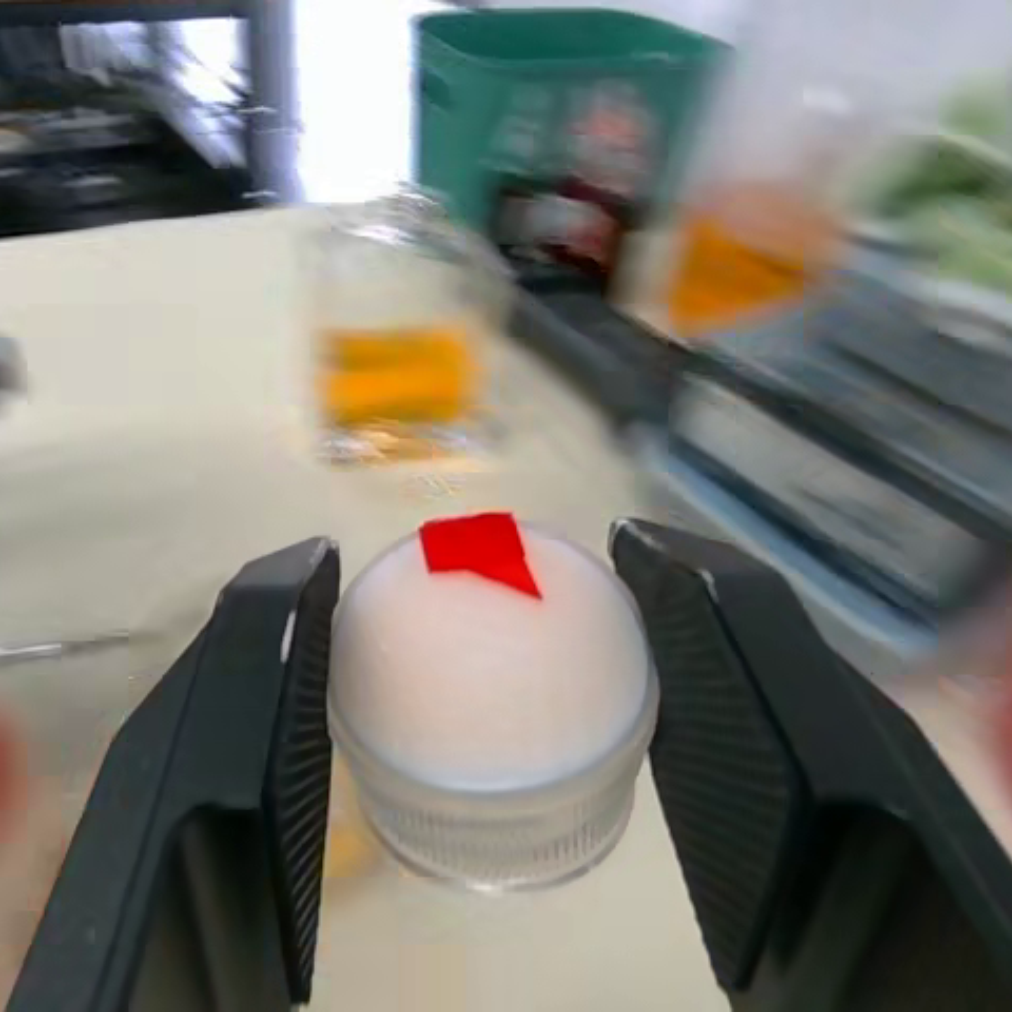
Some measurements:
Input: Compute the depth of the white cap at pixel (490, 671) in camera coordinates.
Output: From the lens, the white cap at pixel (490, 671) is about 3 inches away.
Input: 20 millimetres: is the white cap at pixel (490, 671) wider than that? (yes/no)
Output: Yes
